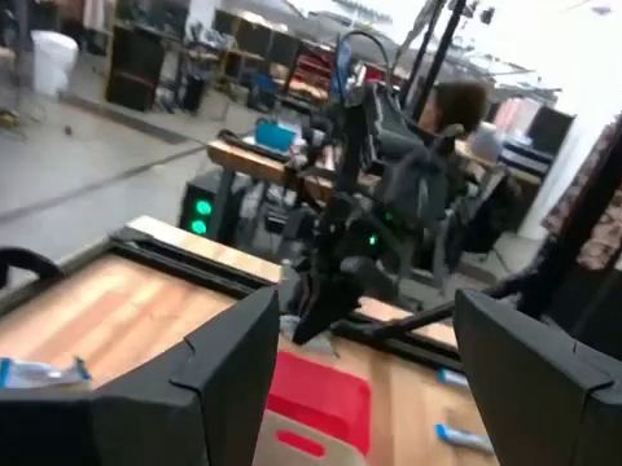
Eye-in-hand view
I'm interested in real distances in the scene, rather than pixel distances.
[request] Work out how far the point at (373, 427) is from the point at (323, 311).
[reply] about 23.8 centimeters
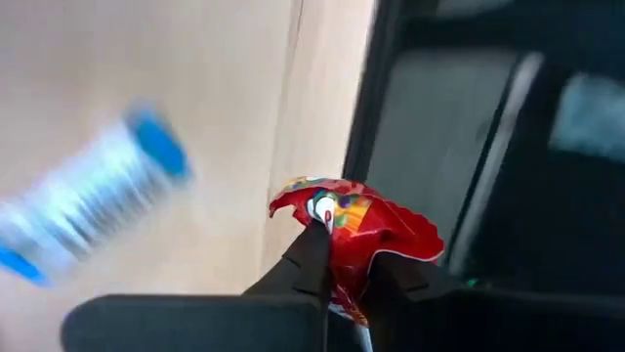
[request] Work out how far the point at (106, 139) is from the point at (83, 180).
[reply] about 2.1 centimeters
